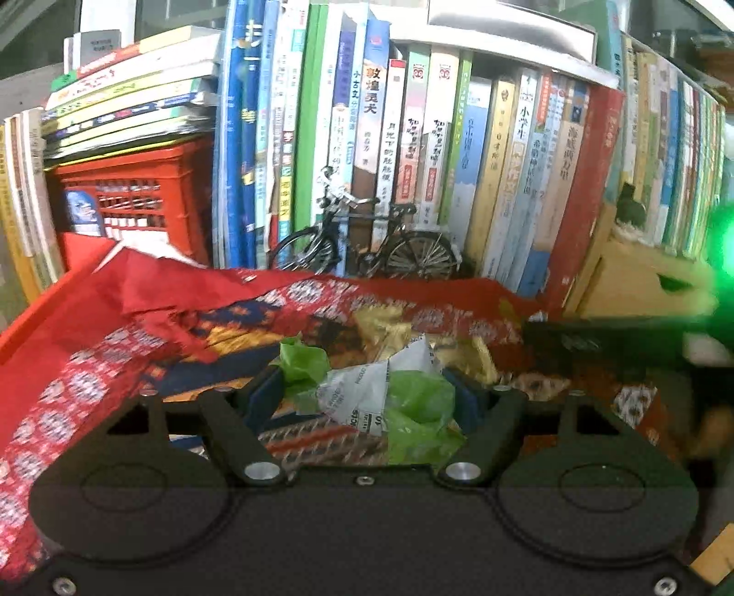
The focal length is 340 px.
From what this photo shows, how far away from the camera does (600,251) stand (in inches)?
10.58

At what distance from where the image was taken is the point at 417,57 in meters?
0.24

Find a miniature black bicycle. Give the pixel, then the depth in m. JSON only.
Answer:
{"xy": [363, 239], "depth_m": 0.319}

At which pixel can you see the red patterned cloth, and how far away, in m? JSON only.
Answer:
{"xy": [92, 367], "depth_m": 0.183}

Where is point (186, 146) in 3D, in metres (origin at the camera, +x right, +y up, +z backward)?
(-0.151, 0.121, -0.245)

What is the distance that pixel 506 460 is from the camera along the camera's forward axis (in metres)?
0.07

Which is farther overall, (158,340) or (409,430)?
(158,340)

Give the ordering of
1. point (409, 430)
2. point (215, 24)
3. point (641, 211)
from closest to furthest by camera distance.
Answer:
point (409, 430) → point (215, 24) → point (641, 211)

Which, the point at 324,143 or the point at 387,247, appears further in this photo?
the point at 387,247

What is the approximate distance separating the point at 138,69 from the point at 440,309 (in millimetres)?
364

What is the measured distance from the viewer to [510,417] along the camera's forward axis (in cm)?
8.0

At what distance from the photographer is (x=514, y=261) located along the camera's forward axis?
0.33 m

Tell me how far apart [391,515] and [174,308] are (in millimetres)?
260

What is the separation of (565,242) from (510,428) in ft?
0.93

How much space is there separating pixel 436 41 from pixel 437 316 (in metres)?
0.23

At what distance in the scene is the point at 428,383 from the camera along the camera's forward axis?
138mm

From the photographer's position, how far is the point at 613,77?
194 millimetres

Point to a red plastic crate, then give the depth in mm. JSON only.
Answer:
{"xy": [138, 197], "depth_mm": 275}

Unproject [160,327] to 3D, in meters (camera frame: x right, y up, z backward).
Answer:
(-0.162, -0.031, -0.236)

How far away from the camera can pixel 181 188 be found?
0.26 meters
